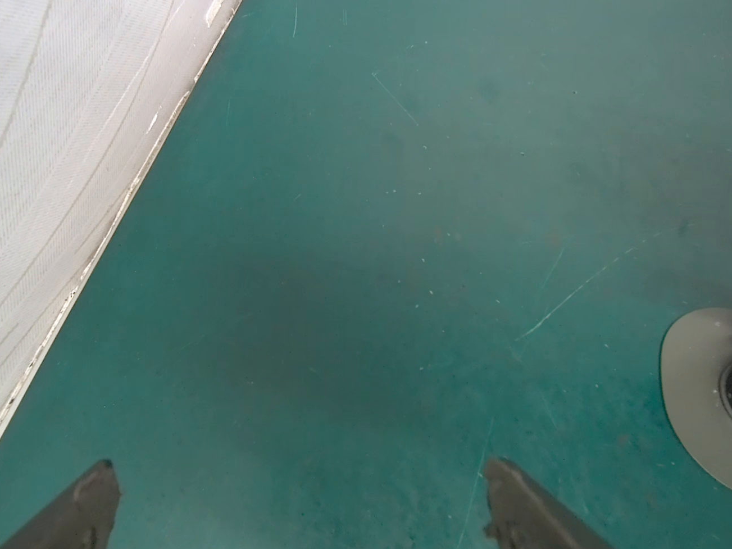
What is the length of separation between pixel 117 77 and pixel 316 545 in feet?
0.95

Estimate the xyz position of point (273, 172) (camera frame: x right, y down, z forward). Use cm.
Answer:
(-6.2, -6.3, 24.2)

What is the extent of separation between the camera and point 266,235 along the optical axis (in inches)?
8.89

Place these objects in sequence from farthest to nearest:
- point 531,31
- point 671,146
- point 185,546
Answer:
point 531,31, point 671,146, point 185,546

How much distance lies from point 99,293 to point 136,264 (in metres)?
0.03

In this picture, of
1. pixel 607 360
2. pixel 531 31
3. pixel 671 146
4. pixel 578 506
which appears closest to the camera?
pixel 578 506

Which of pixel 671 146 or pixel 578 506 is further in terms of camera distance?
pixel 671 146

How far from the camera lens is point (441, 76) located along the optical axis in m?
0.28

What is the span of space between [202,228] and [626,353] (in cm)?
24.0

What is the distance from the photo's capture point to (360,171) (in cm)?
24.6

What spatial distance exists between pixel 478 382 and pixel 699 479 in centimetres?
9.7

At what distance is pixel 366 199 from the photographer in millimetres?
239

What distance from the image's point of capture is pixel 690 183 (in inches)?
10.03

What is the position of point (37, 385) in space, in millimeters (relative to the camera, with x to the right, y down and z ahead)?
(-183, 58, 183)

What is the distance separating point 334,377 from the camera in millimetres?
199

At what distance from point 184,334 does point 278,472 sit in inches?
3.39

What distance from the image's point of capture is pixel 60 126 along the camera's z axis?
0.20 metres

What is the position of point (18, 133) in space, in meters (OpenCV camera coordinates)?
(-0.188, -0.072, 0.176)

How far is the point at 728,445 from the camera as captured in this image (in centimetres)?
20.2

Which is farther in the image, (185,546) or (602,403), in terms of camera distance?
(602,403)

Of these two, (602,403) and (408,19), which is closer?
(602,403)

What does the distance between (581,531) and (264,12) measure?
13.74 inches

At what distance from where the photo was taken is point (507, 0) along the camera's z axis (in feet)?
1.01
